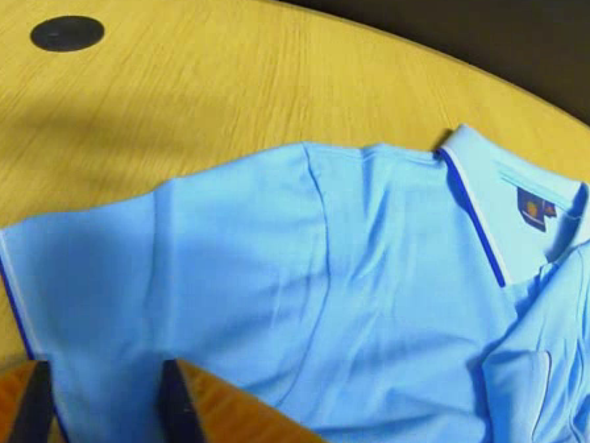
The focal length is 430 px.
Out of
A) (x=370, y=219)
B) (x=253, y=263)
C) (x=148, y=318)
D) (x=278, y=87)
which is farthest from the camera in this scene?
(x=278, y=87)

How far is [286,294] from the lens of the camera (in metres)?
0.179

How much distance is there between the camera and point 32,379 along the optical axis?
110mm

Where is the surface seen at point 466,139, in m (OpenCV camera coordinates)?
(0.132, -0.060, 0.287)

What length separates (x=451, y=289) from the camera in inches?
8.49

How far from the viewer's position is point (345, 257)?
203 mm

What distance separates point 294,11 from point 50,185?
0.896 feet

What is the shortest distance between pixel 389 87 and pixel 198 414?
277 millimetres

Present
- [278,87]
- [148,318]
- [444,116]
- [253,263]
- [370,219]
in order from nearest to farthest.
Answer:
[148,318] → [253,263] → [370,219] → [278,87] → [444,116]

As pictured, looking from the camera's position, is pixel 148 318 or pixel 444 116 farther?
pixel 444 116

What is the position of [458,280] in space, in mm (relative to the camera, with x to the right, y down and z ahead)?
(95, 36, 222)

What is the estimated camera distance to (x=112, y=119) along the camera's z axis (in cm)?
20.2

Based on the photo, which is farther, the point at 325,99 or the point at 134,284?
the point at 325,99

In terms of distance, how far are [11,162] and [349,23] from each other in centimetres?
31.2

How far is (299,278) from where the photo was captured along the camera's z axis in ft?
0.612

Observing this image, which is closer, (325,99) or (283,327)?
(283,327)

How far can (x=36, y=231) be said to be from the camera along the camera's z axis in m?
0.150

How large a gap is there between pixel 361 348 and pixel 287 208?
0.082 metres

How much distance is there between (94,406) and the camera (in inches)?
4.95

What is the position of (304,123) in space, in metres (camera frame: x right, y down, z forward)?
(0.008, -0.065, 0.249)

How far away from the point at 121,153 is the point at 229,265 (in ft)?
0.275

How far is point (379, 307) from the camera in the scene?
7.62 inches

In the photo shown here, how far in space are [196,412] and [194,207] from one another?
10.6 cm
